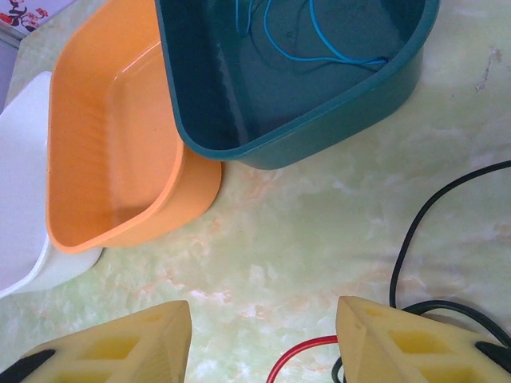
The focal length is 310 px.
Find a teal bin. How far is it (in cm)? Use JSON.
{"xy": [254, 107], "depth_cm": 25.9}
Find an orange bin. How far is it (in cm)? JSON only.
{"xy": [126, 183], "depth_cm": 32.6}
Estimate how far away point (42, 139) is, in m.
0.433
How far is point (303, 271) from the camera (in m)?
0.211
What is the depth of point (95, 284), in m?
0.326
